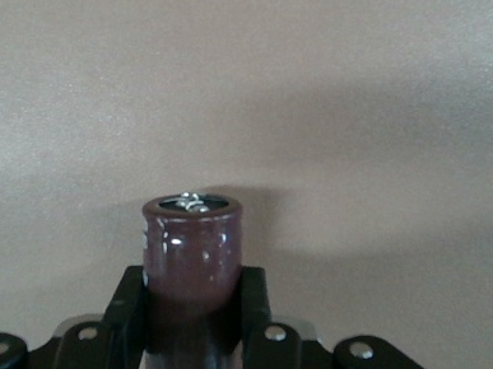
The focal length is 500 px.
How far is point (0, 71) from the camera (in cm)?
18.7
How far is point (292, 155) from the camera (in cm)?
17.9
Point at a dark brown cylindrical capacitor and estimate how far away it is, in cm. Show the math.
Location: (192, 234)
Edges: (148, 308), (238, 308)
Size in pixels = 238 − 148 = 90 px
Actual size ≈ 2.5 cm
Distance = focal length × actual size ÷ size in pixels = 500 × 2.5 ÷ 90 = 13.9 cm
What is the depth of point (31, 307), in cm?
18.7
